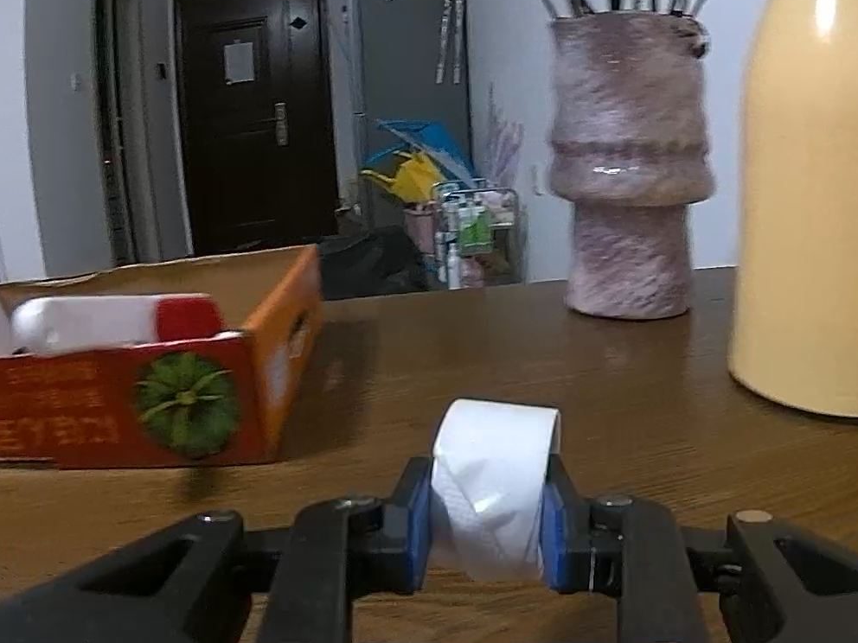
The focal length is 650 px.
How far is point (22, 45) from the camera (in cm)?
205.2
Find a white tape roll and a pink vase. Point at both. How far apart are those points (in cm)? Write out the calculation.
White tape roll: at (494, 451), depth ≈ 13.0 cm
Pink vase: at (629, 135), depth ≈ 45.2 cm
Gap in the image plane ≈ 19.3 cm
Depth gap = 45.2 - 13.0 = 32.2 cm
Total distance = √(gap in the image plane² + depth gap²) = √(19.3² + 32.2²) = 37.5 cm
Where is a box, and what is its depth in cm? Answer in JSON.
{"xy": [105, 408], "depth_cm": 29.1}
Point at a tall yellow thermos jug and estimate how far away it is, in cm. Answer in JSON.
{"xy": [854, 100], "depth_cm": 27.4}
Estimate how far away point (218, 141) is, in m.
4.37
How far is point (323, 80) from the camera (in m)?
4.41
